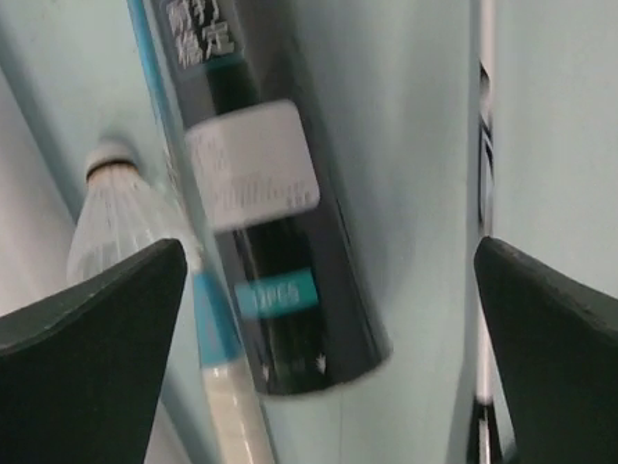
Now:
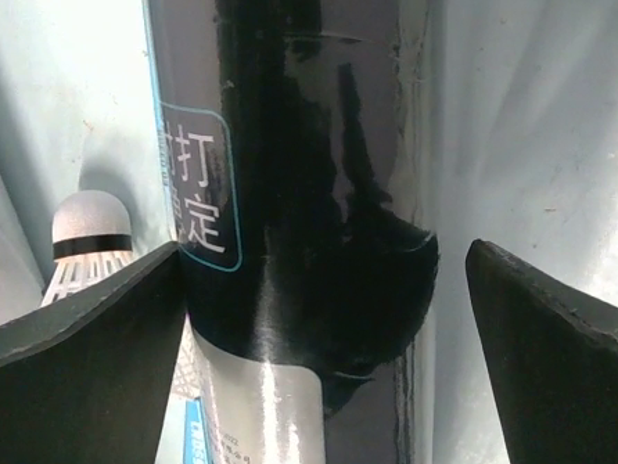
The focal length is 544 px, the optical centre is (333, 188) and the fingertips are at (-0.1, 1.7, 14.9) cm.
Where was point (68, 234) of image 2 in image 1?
[97, 159]
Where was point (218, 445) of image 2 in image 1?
[231, 203]
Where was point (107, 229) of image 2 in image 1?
[122, 156]
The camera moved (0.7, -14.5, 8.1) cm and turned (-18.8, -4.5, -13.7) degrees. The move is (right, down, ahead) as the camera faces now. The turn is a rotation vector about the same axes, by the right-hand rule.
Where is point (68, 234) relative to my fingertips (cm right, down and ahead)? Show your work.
In image 1: (97, 159)
Lens distortion: small
Without the rotation = (97, 159) rotated by (18.8, 4.5, 13.7) degrees = (164, -80)
Parallax in y = -80 − 234 = -314 px
Pixels from centre = -80 − 188 = -268 px
Depth = (focal length × move down − pixels from centre × move ahead) / parallax = (544 × (-14.5) − (-268) × 8.1) / (-314) = (-7888 − (-2170.8)) / (-314) = -5717.2 / (-314) = 18.2 cm
Right of the camera = (x − centre x) × depth / focal length = (68 − 333) × 18.2 / 544 = -8.9 cm
Down from the camera = (y − centre y) × depth / focal length = (234 − 188) × 18.2 / 544 = 1.5 cm
Offset = (right, down, depth) − fingertips = (-8.9, 1.5, 18.2) − (-0.1, 1.7, 14.9) = (-8.8, -0.2, 3.3) cm
Would the fingertips close on that exact spot? no
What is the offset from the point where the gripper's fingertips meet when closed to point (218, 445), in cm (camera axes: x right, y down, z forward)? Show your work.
In image 1: (231, 203)
Lens distortion: small
Without the rotation = (231, 203) rotated by (18.8, 4.5, 13.7) degrees = (292, 1)
Parallax in y = 1 − 445 = -444 px
Pixels from centre = 1 − 188 = -187 px
Depth = (focal length × move down − pixels from centre × move ahead) / parallax = (544 × (-14.5) − (-187) × 8.1) / (-444) = (-7888 − (-1514.7)) / (-444) = -6373.3 / (-444) = 14.4 cm
Right of the camera = (x − centre x) × depth / focal length = (218 − 333) × 14.4 / 544 = -3.0 cm
Down from the camera = (y − centre y) × depth / focal length = (445 − 188) × 14.4 / 544 = 6.8 cm
Offset = (right, down, depth) − fingertips = (-3.0, 6.8, 14.4) − (-0.1, 1.7, 14.9) = (-2.9, 5.1, -0.5) cm
Would the fingertips close on that exact spot? no
